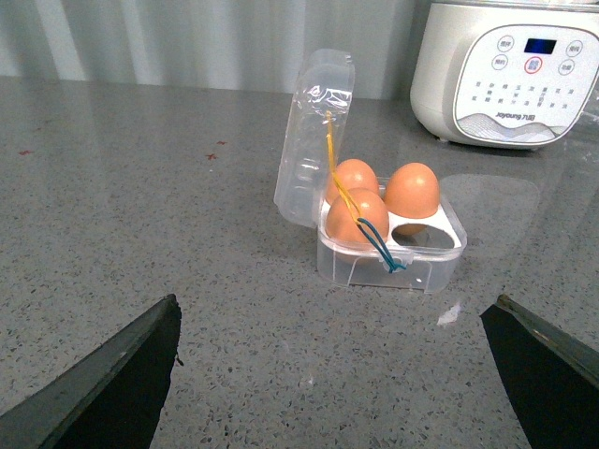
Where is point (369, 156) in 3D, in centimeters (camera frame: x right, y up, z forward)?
(8.8, 9.2, 46.6)

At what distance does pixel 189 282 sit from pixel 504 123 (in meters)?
0.417

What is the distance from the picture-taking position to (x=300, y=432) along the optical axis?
0.554 ft

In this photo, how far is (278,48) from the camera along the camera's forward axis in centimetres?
68.7

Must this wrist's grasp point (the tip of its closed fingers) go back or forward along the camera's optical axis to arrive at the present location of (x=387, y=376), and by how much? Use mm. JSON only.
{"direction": "forward", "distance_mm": 94}

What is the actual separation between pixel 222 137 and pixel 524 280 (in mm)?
384

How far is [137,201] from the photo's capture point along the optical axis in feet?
1.106

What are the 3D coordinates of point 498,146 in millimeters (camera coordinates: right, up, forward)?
(256, 108, 475)

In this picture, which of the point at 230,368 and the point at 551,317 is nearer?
the point at 230,368

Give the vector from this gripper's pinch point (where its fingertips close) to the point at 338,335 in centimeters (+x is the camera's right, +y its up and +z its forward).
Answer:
(1.4, -4.0, 11.6)

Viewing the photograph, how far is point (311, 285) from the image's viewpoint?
0.252 meters

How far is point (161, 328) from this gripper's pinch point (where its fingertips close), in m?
0.043

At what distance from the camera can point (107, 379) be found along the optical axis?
6.8 centimetres

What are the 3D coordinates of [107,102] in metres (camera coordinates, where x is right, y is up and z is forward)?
(-0.319, 0.214, 0.619)

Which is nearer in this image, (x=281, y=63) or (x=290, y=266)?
(x=290, y=266)

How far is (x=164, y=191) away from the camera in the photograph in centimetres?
35.7

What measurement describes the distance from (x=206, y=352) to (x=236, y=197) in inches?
7.00

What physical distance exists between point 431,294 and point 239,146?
0.310 m

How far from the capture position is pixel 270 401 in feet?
0.592

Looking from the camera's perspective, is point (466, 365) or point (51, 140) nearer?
point (466, 365)

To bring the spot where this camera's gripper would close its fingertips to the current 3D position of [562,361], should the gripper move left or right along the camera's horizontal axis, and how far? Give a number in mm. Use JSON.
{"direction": "right", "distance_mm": 45}

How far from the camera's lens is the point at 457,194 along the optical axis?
389 millimetres

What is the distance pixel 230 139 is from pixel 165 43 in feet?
1.137

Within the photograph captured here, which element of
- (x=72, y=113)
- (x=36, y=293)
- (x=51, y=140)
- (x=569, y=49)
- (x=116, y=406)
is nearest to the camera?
(x=116, y=406)

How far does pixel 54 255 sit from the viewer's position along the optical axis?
0.266 m

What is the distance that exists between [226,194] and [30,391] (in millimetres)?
220

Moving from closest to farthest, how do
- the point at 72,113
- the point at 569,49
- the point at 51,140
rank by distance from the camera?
the point at 569,49 → the point at 51,140 → the point at 72,113
